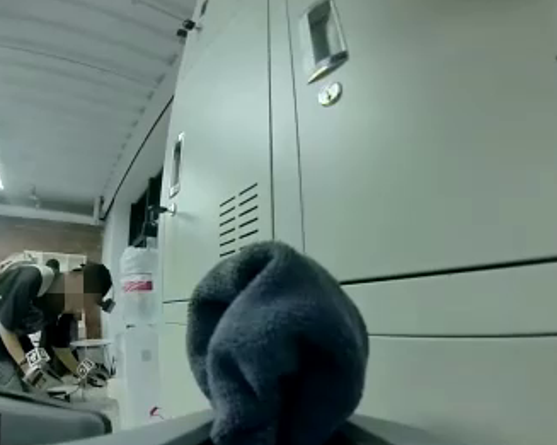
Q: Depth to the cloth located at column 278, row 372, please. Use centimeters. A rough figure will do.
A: 6
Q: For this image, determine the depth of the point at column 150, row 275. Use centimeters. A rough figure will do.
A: 137
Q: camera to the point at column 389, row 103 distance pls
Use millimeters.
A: 156
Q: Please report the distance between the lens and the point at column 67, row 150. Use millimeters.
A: 2605
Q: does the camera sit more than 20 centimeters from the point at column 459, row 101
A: No
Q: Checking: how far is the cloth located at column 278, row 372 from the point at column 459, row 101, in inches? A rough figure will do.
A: 6
